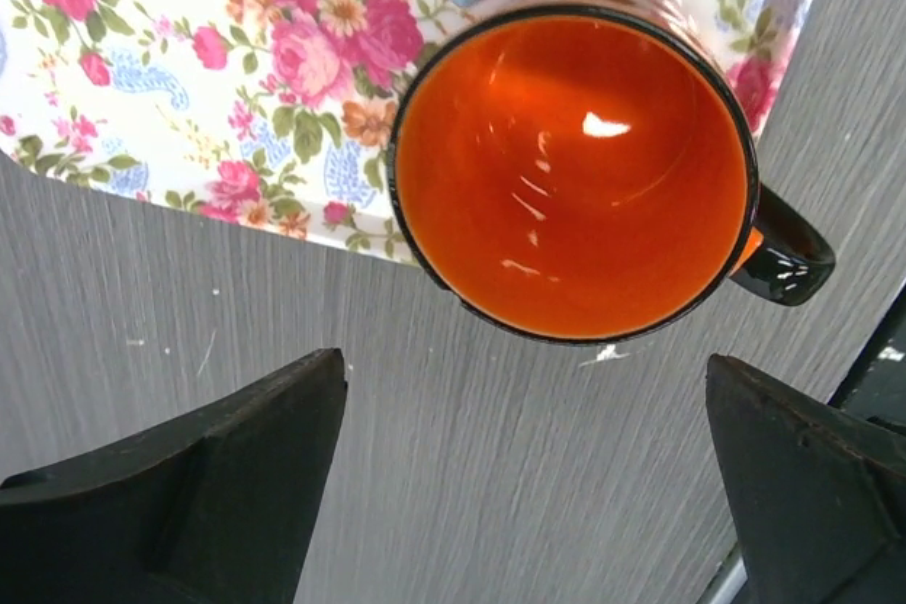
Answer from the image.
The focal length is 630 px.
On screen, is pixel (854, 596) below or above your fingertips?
Below.
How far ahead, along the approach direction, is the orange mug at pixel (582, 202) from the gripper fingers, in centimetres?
About 8.6 centimetres.
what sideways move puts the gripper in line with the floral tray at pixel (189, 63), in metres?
0.130 metres left.
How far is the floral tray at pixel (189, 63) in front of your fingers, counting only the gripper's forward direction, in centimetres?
About 13.6 centimetres.
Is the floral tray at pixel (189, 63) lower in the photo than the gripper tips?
No.
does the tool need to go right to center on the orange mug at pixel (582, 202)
Yes.
